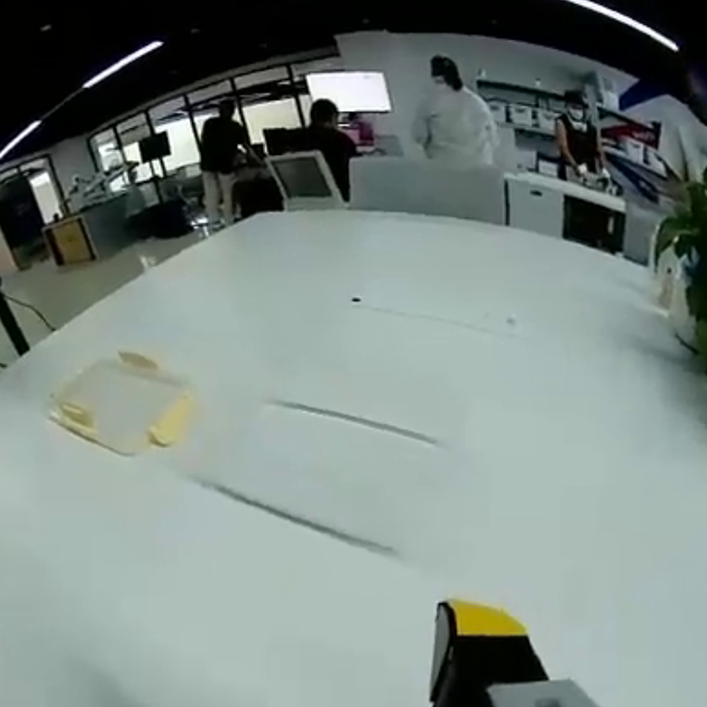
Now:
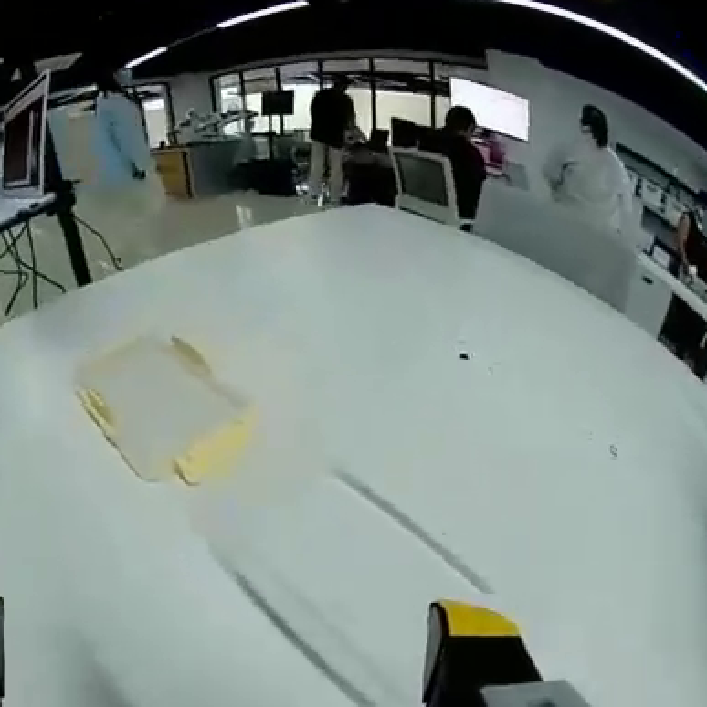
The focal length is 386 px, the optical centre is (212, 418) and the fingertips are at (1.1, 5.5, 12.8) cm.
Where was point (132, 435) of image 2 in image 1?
[108, 429]
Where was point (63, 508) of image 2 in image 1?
[67, 495]
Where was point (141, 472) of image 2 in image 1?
[122, 451]
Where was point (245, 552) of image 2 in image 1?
[223, 474]
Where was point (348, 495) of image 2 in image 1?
[291, 414]
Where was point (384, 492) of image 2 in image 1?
[320, 404]
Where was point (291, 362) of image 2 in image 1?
[219, 344]
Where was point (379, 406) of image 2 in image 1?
[298, 351]
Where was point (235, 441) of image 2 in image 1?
[189, 408]
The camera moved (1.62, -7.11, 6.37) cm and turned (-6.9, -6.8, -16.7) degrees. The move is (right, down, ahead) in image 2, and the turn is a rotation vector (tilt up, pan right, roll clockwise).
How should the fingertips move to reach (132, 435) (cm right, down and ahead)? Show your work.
Same point in image 1: (108, 429)
Lens distortion: small
Without the rotation = (108, 429) rotated by (6.9, 6.8, 16.7) degrees = (163, 360)
Parallax in y = 360 - 435 = -75 px
Pixels from centre = 360 - 418 = -58 px
Depth = (focal length * move down - pixels from centre * move ahead) / parallax = (386 * (-7.11) - (-58) * 6.37) / (-75) = (-2744.46 - (-369.46)) / (-75) = -2375 / (-75) = 31.7 cm
Right of the camera ≈ -6.7 cm
Down from the camera ≈ 1.4 cm
Offset = (right, down, depth) - fingertips = (-6.7, 1.4, 31.7) - (1.1, 5.5, 12.8) = (-7.8, -4.1, 18.9) cm
Between the fingers? no
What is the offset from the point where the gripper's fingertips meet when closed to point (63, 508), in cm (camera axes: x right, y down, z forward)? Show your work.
Same point in image 1: (67, 495)
Lens distortion: small
Without the rotation = (67, 495) rotated by (6.9, 6.8, 16.7) degrees = (109, 410)
Parallax in y = 410 - 508 = -98 px
Pixels from centre = 410 - 418 = -8 px
Depth = (focal length * move down - pixels from centre * move ahead) / parallax = (386 * (-7.11) - (-8) * 6.37) / (-98) = (-2744.46 - (-50.96)) / (-98) = -2693.5 / (-98) = 27.5 cm
Right of the camera ≈ -11.4 cm
Down from the camera ≈ 6.9 cm
Offset = (right, down, depth) - fingertips = (-11.4, 6.9, 27.5) - (1.1, 5.5, 12.8) = (-12.5, 1.4, 14.7) cm
Between the fingers? no
